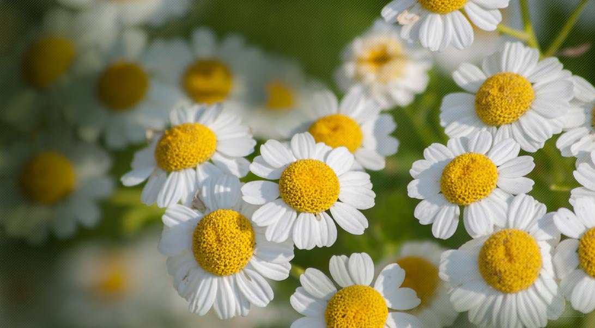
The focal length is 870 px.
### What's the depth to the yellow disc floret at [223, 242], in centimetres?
About 12.3 centimetres

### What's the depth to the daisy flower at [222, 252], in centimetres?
About 12.4 centimetres

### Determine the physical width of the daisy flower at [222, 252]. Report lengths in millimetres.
About 19 millimetres

